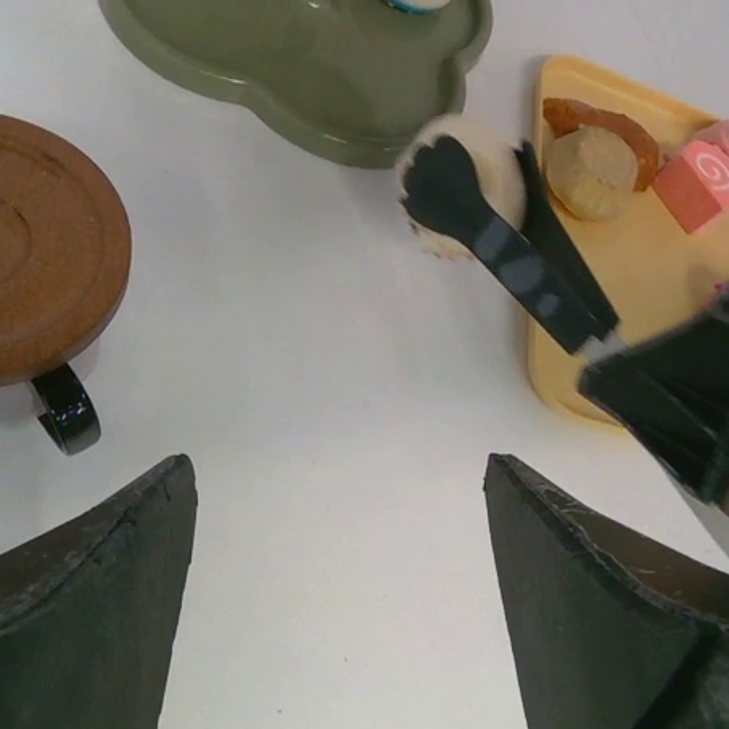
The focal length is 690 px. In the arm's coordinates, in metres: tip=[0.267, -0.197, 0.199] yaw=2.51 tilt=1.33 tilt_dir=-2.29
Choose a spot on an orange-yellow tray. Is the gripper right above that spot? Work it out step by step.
Orange-yellow tray: pixel (658, 266)
Where the gripper would land: (206, 596)
Gap right in the image ≈ 0.301 m
Gap up in the image ≈ 0.237 m
Image right, in the arm's axes = (cos(yaw), sin(yaw)) = (cos(2.51), sin(2.51)) = (-0.807, 0.590)
Image up, in the arm's axes = (-sin(yaw), cos(yaw)) = (-0.590, -0.807)
Move = gap right * image right + gap up * image up = 0.301 * (-0.807, 0.590) + 0.237 * (-0.590, -0.807) = (-0.383, -0.014) m
Target = tip + move = (0.267, -0.197) + (-0.383, -0.014) = (-0.116, -0.211) m
Distance to move = sqrt((-0.383)^2 + (-0.014)^2) = 0.383 m
Lined up (within 0.02 m)? 0.383 >= 0.02, so no
